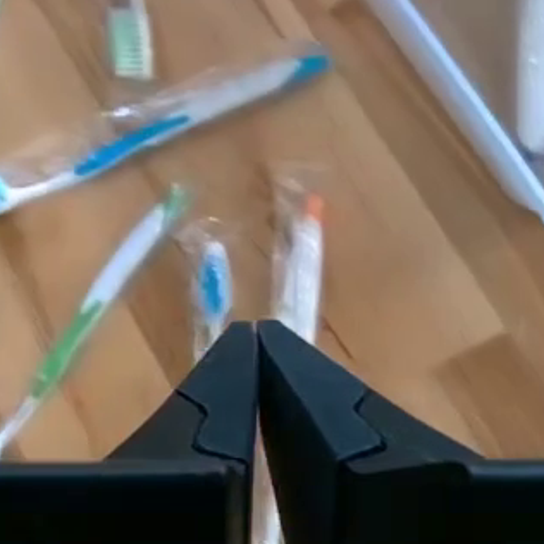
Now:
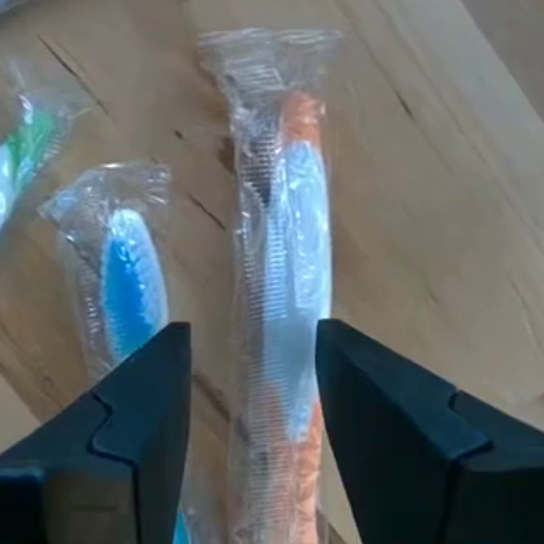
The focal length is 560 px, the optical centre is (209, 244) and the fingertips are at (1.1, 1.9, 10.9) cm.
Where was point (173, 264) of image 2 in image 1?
[237, 271]
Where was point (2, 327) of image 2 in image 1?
[143, 297]
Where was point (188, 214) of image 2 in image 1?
[248, 247]
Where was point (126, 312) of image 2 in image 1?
[209, 292]
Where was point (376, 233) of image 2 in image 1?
[344, 266]
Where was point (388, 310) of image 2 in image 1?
[347, 309]
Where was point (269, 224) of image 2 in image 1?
[288, 255]
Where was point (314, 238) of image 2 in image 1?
[310, 264]
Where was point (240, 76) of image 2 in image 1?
[282, 183]
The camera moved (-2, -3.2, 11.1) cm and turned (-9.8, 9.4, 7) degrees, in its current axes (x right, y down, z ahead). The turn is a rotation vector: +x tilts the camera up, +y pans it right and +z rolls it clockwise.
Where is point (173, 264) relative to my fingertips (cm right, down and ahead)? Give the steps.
Same point in image 1: (237, 271)
Lens distortion: small
With the camera's turn undone = (237, 271) rotated by (9.8, -9.4, -7) degrees = (142, 177)
Parallax in y = 177 - 264 = -87 px
Pixels from centre = 177 - 244 = -67 px
Depth = (focal length * move down - pixels from centre * move ahead) / parallax = (560 * (-3.2) - (-67) * 11.1) / (-87) = (-1792 - (-743.7)) / (-87) = -1048.3 / (-87) = 12.0 cm
Right of the camera = (x - centre x) * depth / focal length = (173 - 209) * 12.0 / 560 = -0.8 cm
Down from the camera = (y - centre y) * depth / focal length = (264 - 244) * 12.0 / 560 = 0.4 cm
Offset = (right, down, depth) - fingertips = (-0.8, 0.4, 12.0) - (1.1, 1.9, 10.9) = (-1.9, -1.5, 1.1) cm
Is that point where the fingertips would close? no
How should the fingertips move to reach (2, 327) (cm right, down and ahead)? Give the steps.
Same point in image 1: (143, 297)
Lens distortion: small
With the camera's turn undone = (143, 297) rotated by (9.8, -9.4, -7) degrees = (49, 215)
Parallax in y = 215 - 327 = -112 px
Pixels from centre = 215 - 244 = -29 px
Depth = (focal length * move down - pixels from centre * move ahead) / parallax = (560 * (-3.2) - (-29) * 11.1) / (-112) = (-1792 - (-321.9)) / (-112) = -1470.1 / (-112) = 13.1 cm
Right of the camera = (x - centre x) * depth / focal length = (2 - 209) * 13.1 / 560 = -4.8 cm
Down from the camera = (y - centre y) * depth / focal length = (327 - 244) * 13.1 / 560 = 1.9 cm
Offset = (right, down, depth) - fingertips = (-4.8, 1.9, 13.1) - (1.1, 1.9, 10.9) = (-5.9, 0.0, 2.2) cm
Is that point where the fingertips would close? no
